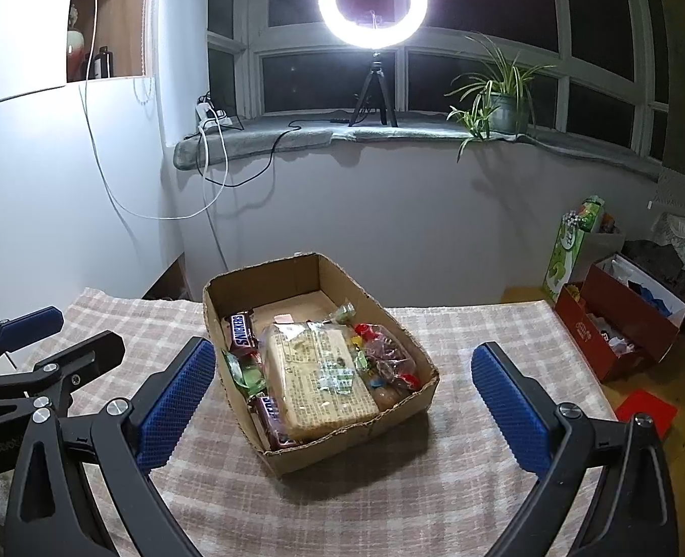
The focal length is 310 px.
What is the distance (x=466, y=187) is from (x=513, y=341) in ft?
1.525

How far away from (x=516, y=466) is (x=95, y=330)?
554 millimetres

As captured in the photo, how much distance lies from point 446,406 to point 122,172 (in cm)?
73.2

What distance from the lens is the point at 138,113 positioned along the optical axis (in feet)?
1.766

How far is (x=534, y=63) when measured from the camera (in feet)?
3.380

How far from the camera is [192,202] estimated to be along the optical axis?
2.468 ft

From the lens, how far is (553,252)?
765mm

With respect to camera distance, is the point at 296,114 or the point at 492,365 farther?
the point at 296,114

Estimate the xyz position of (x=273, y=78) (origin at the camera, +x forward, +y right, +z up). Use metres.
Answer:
(1.213, -0.326, 0.928)

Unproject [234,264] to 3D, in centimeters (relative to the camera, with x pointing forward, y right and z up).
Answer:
(84.6, -30.6, 3.7)

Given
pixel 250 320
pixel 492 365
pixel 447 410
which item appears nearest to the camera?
pixel 492 365

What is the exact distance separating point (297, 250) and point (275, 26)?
1100 millimetres

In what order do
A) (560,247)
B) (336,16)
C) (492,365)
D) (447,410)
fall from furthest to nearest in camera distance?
(560,247) → (336,16) → (447,410) → (492,365)

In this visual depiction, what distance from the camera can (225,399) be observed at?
0.292 meters

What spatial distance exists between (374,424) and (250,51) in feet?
4.913

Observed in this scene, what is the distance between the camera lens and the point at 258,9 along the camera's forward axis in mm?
979

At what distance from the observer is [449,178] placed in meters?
0.683

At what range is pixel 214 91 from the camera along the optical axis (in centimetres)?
103.2

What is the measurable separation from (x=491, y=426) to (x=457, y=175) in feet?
1.933

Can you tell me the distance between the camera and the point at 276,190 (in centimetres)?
72.7

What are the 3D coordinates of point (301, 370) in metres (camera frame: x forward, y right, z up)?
(0.259, -0.035, -0.080)

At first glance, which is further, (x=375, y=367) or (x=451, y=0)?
(x=451, y=0)

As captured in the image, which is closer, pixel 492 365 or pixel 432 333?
pixel 492 365
